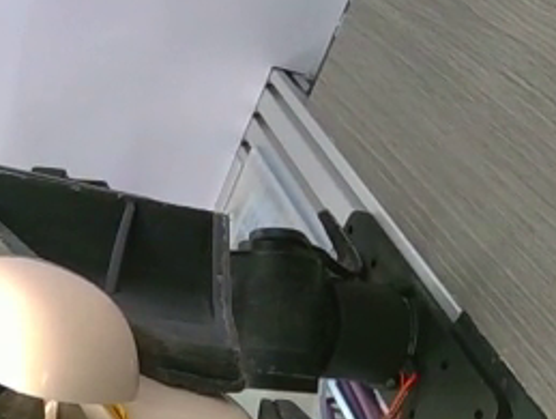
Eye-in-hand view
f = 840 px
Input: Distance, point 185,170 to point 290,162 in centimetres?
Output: 12.8
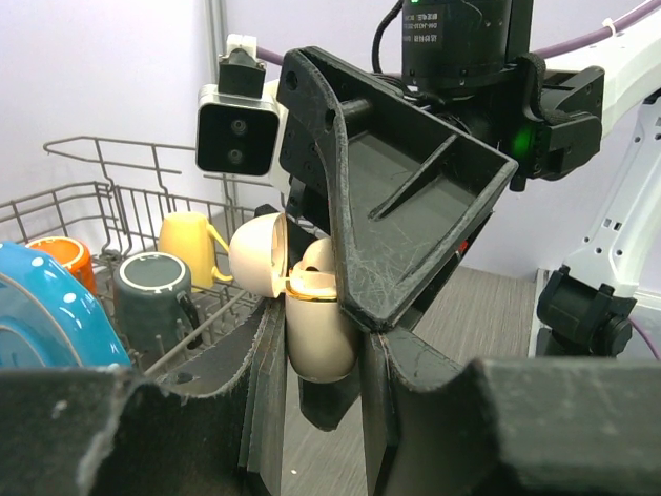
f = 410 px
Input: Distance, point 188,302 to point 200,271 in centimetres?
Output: 11.9
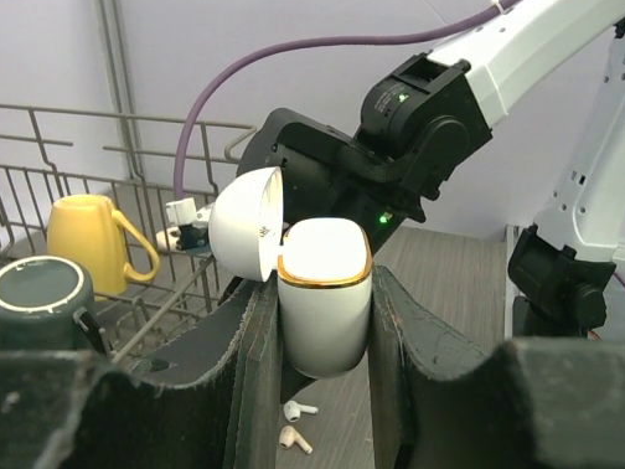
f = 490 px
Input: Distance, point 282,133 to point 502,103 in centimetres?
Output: 15.3
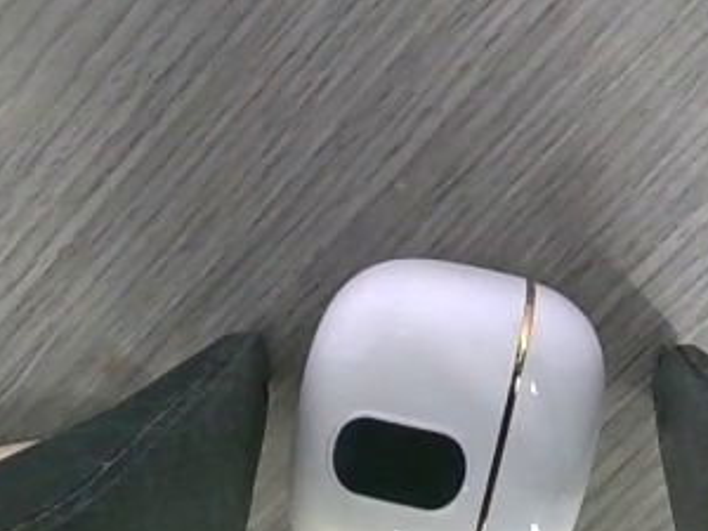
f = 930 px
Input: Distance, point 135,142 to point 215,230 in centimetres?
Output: 1.8
